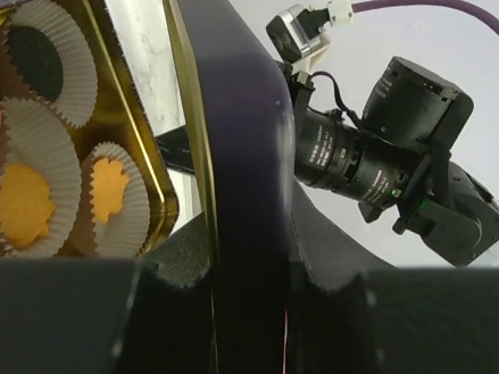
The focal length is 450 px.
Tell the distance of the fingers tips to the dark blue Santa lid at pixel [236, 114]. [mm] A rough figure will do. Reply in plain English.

Estimated at 83 mm.

